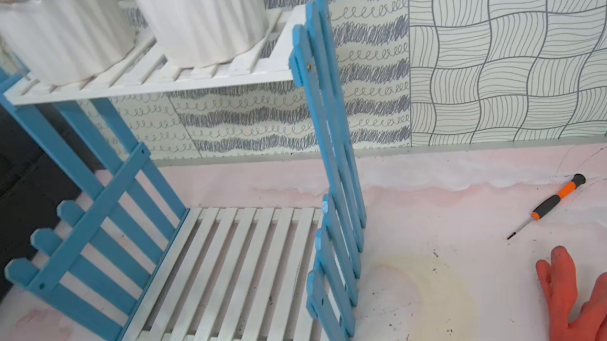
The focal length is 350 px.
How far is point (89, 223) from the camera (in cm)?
39.8
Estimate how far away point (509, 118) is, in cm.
56.1
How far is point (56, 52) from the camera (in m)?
0.28
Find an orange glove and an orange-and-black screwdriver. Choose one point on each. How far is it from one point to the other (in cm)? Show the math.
Orange glove: at (584, 340), depth ≈ 33.8 cm
Orange-and-black screwdriver: at (577, 183), depth ≈ 47.7 cm
Difference across the image ≈ 17.5 cm
Depth difference = 47.7 - 33.8 = 13.9 cm
Total distance = sqrt(difference across the image^2 + depth difference^2) = sqrt(17.5^2 + 13.9^2) = 22.3 cm
